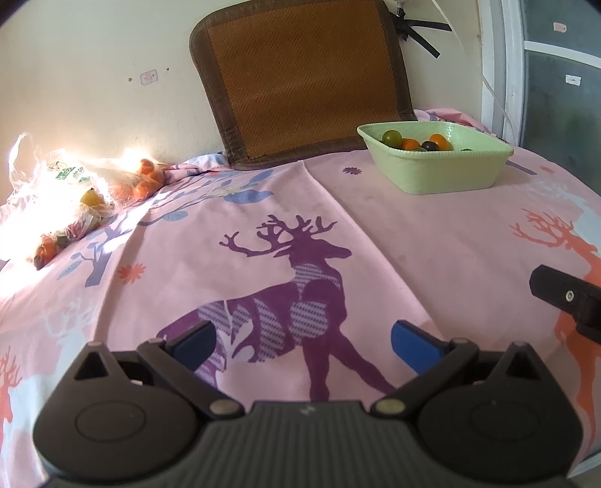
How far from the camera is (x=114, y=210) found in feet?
1.18

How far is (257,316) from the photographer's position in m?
0.18

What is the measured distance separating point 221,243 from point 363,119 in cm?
40.2

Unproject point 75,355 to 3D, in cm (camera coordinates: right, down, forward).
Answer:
(-18.9, 7.9, 15.9)

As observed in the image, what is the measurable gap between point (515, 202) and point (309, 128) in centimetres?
37.9

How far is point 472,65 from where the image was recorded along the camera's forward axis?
47.4 centimetres

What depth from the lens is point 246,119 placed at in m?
0.46

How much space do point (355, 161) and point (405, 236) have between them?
20.2cm

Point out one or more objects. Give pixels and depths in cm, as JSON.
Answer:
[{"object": "green basin", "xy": [443, 169], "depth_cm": 25.4}, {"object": "mat", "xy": [301, 75], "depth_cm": 42.9}]

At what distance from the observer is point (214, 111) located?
0.44 metres

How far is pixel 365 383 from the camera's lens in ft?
0.45

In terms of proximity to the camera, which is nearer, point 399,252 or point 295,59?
point 399,252

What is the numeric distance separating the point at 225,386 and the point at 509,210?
30.7 cm

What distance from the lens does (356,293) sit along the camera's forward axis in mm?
186

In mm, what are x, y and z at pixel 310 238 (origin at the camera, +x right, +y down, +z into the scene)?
(2, -17, 243)

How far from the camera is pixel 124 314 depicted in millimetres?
194

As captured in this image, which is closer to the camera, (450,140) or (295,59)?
(450,140)

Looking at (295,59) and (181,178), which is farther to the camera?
(181,178)
